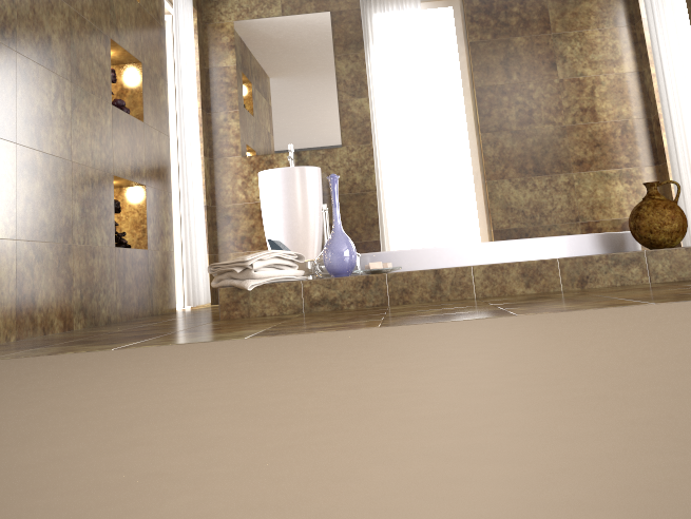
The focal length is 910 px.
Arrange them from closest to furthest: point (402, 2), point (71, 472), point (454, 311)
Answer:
point (71, 472) < point (454, 311) < point (402, 2)

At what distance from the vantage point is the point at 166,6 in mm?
6534

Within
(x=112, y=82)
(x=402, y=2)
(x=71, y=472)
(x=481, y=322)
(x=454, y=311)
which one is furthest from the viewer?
(x=402, y=2)

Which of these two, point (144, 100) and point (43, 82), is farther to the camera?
point (144, 100)

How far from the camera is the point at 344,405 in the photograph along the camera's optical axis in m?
1.02

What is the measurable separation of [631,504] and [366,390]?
0.60 meters

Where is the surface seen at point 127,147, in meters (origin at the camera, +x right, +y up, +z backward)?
(-1.16, 0.59, -4.85)

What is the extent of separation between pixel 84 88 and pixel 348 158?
9.77 ft

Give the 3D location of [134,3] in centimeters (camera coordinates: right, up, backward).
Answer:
(-122, 145, -508)

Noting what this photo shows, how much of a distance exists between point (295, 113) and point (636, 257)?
3794 mm

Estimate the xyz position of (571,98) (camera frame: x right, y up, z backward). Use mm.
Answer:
(1703, 1191, -6799)

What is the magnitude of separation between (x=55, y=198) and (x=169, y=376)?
249cm

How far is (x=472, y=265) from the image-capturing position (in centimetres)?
378

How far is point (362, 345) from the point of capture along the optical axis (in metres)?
1.82

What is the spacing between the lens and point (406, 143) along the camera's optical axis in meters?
6.85

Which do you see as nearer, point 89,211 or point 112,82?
point 89,211

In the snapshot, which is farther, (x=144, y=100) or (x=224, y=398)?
(x=144, y=100)

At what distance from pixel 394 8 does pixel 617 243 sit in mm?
3481

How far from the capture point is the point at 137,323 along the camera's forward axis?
4224 mm

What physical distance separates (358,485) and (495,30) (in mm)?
6580

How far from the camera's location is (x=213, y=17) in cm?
699

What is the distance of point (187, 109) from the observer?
6.07 metres

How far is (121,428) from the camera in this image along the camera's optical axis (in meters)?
0.99
